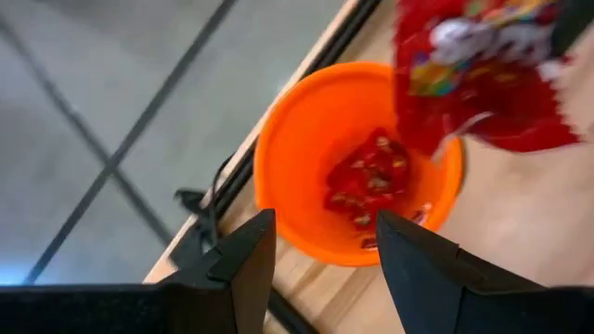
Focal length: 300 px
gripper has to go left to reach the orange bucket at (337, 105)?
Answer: no
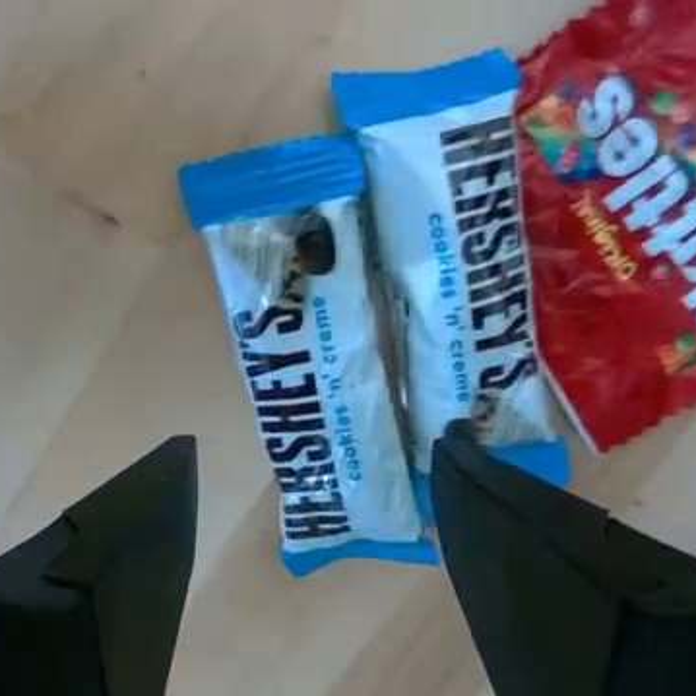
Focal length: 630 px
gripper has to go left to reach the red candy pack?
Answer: no
